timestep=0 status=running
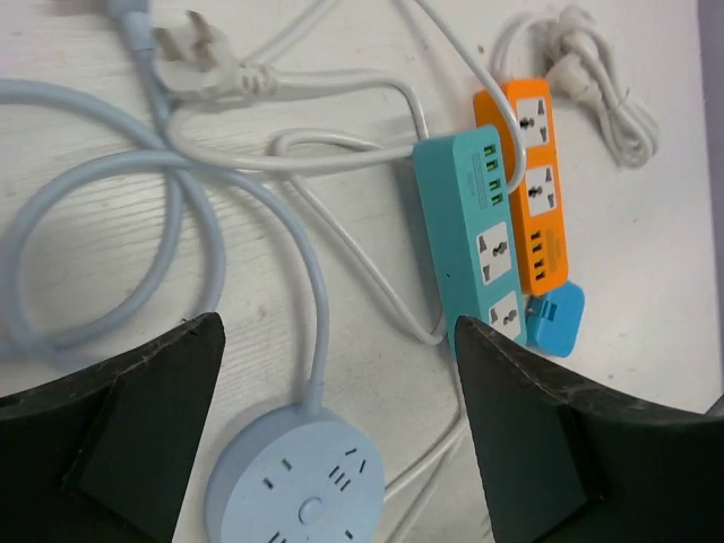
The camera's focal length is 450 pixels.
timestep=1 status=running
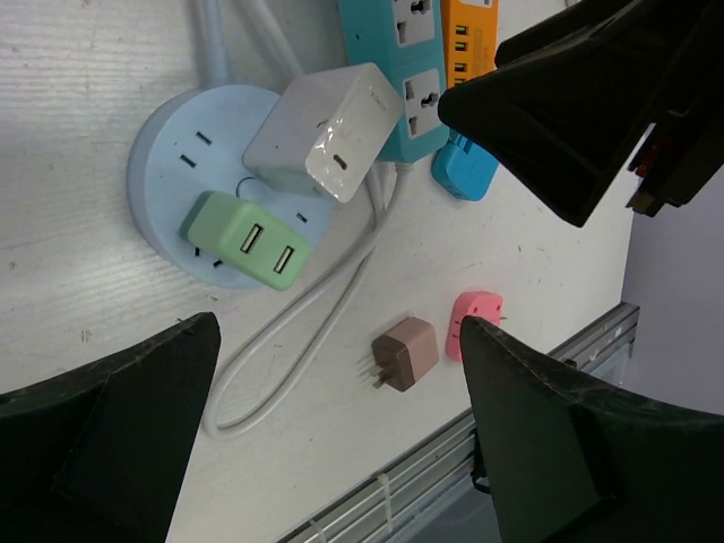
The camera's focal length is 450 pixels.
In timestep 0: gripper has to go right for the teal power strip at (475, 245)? Yes.
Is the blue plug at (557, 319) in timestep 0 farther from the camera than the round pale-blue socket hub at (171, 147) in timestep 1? Yes.
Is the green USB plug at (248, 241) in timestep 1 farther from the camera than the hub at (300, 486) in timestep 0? No.
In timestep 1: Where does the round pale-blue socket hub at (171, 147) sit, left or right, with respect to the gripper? Left.
